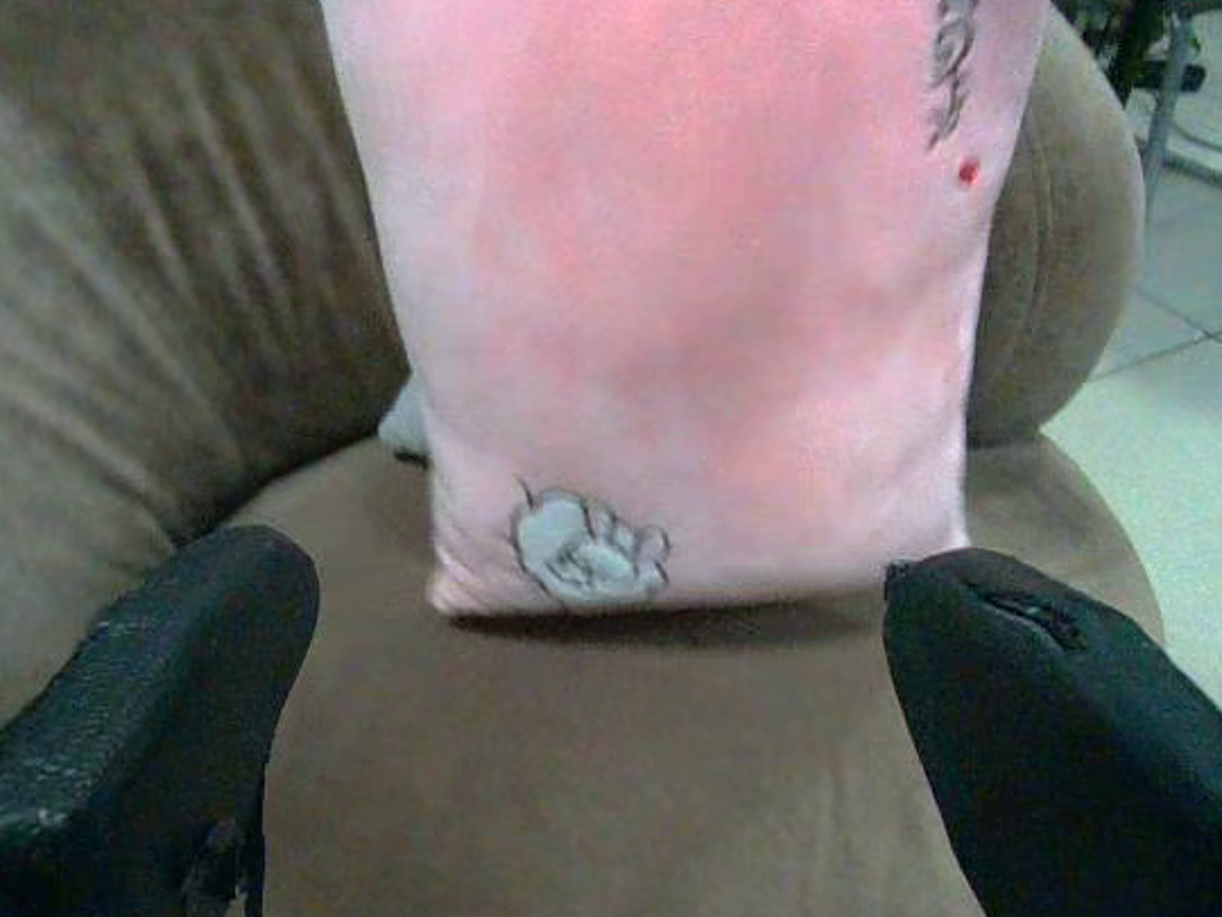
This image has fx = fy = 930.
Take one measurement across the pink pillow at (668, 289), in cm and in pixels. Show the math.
Physical size ≈ 23.8 cm
Edges: (392, 289), (978, 289)
Apparent size = 978 - 392 = 586 px
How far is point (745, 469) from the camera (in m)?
0.394
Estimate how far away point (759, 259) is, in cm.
33.7
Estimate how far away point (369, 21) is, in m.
0.334
